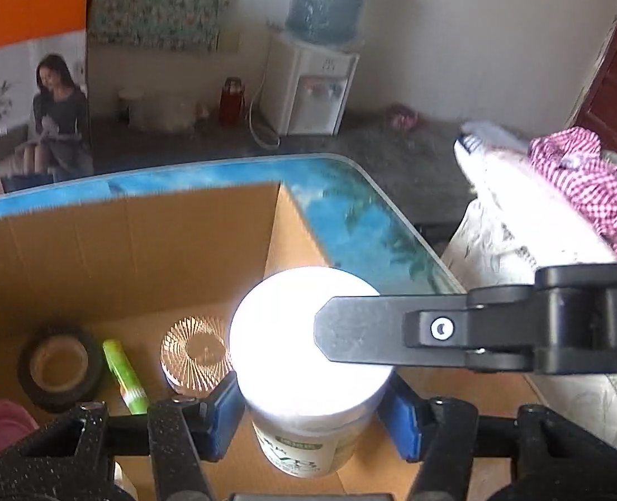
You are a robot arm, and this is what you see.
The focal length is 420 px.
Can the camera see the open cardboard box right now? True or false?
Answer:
True
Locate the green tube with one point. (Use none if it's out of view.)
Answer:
(123, 377)
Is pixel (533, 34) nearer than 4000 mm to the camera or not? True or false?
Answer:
True
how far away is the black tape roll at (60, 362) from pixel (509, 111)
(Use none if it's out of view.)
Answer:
2716 mm
